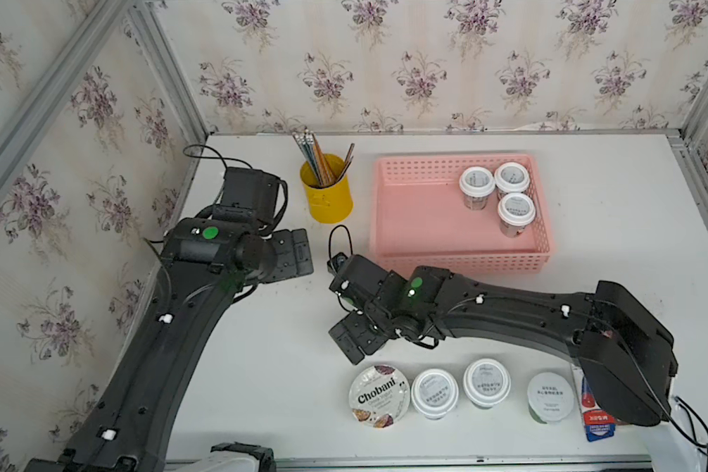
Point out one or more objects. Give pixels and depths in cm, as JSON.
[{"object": "green rimmed yogurt cup", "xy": [549, 397], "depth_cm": 78.9}, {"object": "yellow metal pencil cup", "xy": [332, 201], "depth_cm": 100.2}, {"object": "Chobani yogurt cup", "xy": [379, 395], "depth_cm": 79.9}, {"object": "pink plastic basket", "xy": [420, 218], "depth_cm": 110.3}]
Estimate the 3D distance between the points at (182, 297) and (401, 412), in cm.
43.2
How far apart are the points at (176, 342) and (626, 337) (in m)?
0.436
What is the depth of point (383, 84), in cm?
116.3
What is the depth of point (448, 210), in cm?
109.0
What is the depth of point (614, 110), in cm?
124.0
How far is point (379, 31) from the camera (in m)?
1.068
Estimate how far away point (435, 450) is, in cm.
79.9
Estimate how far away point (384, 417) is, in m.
0.774
